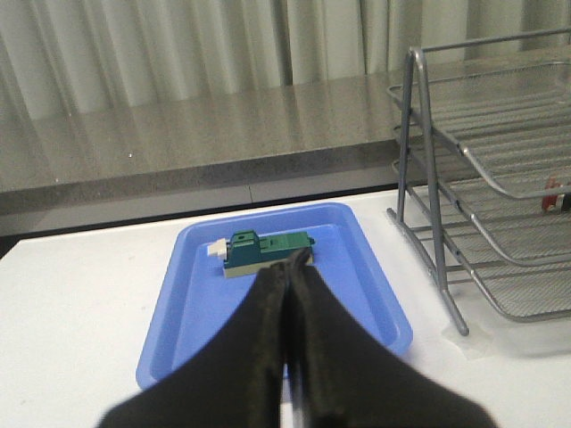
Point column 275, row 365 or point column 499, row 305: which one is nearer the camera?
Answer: Point column 275, row 365
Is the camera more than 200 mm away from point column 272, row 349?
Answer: No
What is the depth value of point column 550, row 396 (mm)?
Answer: 364 mm
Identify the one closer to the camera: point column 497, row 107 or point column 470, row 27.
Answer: Point column 497, row 107
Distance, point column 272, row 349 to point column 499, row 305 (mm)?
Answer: 380 mm
